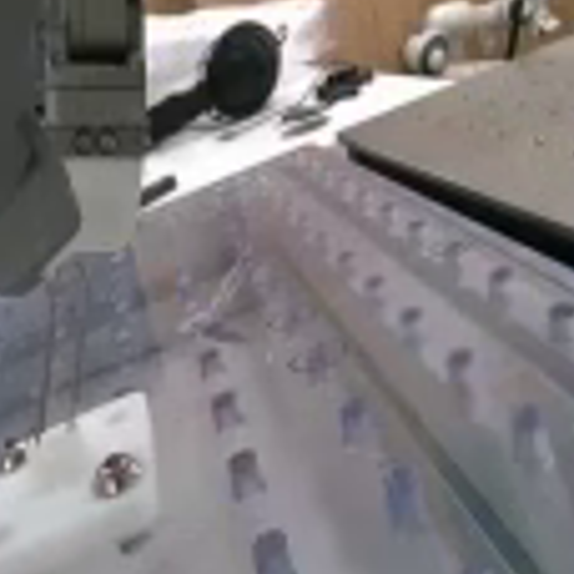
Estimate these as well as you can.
[request] How far does the surface at x=400, y=254 lie from the point of view of this shot (cm)? Reply in plain English.
[reply] It's roughly 21.5 cm from the lens.
[request] How far from the camera would you say the small white block at x=57, y=506 is (cm)? Reply in plain English.
[reply] Its depth is about 13.9 cm.
[request] depth from camera for the surface at x=118, y=289
Report lengths in cm. Reply in plain English.
[reply] Approximately 26.9 cm.
[request] Please report the distance between the lens and the surface at x=304, y=17. Report lengths in cm. Reply in plain English.
[reply] About 108.1 cm.
